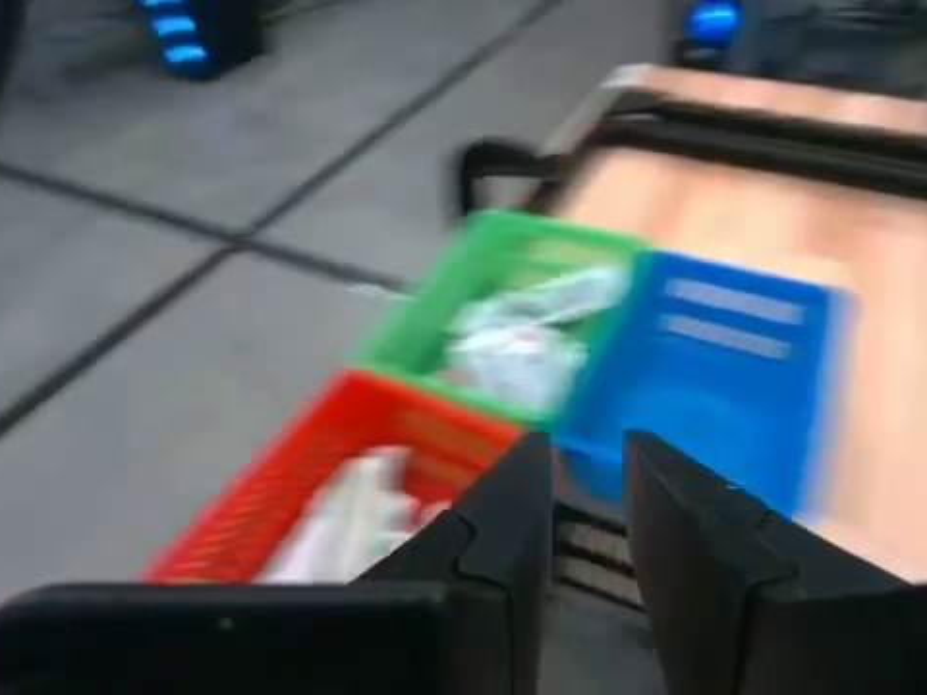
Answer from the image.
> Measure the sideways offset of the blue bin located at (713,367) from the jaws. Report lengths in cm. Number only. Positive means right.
9.7
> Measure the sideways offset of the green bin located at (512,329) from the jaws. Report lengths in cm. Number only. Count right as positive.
-2.4
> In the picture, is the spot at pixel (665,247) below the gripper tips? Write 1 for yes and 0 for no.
0
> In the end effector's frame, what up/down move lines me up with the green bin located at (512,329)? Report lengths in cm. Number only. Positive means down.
6.1
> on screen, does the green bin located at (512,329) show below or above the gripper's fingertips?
above
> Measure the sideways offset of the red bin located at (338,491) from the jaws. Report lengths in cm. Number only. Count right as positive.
-10.4
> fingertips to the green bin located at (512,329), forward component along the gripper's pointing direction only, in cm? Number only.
26.5
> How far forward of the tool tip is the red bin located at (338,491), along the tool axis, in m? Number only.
0.162
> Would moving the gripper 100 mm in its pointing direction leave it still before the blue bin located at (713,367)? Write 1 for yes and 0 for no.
1
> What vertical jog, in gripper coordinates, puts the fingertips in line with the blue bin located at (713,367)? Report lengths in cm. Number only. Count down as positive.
8.1
